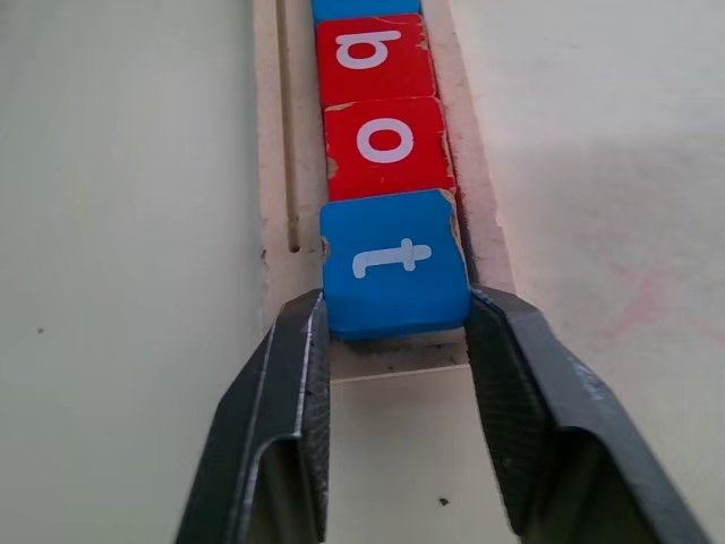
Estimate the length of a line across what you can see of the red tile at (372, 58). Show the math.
Physical span ≈ 3.0 cm
Edge pixels: (319, 64), (429, 53)
Span in pixels = √((429 - 319)² + (64 - 53)²) = 111 px
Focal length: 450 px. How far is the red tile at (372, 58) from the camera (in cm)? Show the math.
Depth = focal length · physical span / span in pixels = 450 · 3.0 / 111 = 12.2 cm
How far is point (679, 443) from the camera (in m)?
0.098
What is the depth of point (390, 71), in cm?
11.8
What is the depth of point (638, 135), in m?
0.123
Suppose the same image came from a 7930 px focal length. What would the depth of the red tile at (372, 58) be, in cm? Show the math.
Depth = focal length · physical span / span in pixels = 7930 · 3.0 / 111 = 214.3 cm
